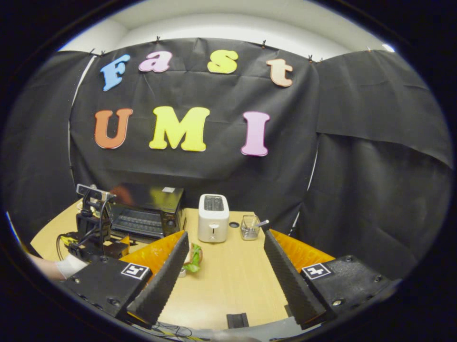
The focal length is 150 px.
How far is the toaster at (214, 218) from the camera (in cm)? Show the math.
Real size ≈ 11.7 cm
Edge pixels: (198, 218), (228, 219)
Size in pixels = √((228 − 198)² + (219 − 218)²) = 30 px
Distance = focal length × real size ÷ size in pixels = 150 × 11.7 ÷ 30 = 58.5 cm
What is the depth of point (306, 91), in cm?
83.1
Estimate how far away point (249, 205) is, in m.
1.017
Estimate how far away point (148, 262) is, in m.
0.079
